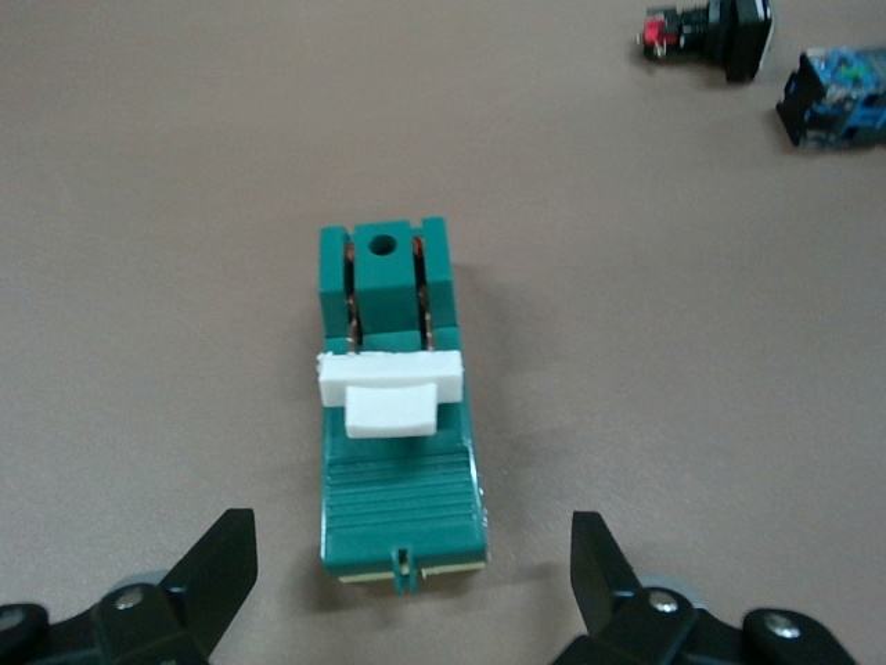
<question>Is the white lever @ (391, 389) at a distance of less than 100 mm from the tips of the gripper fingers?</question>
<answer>yes</answer>
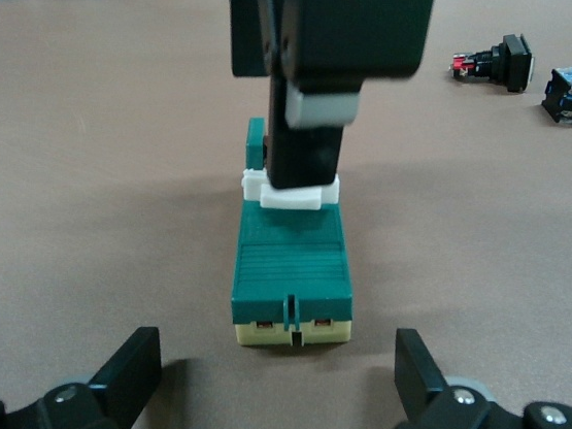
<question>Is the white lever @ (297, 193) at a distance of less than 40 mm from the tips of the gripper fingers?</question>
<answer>no</answer>
